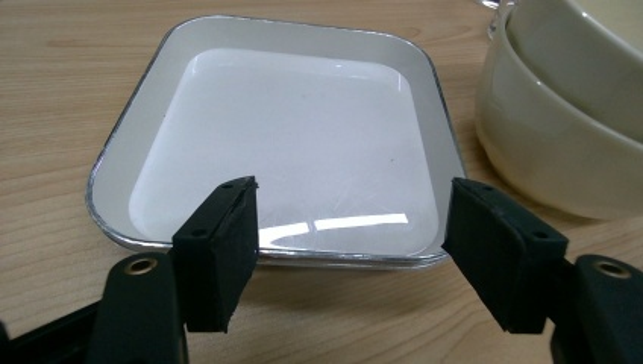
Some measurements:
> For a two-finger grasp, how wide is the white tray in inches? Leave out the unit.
6.0
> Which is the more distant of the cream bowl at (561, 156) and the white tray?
white tray
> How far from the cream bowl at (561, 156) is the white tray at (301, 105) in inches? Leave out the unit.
4.9
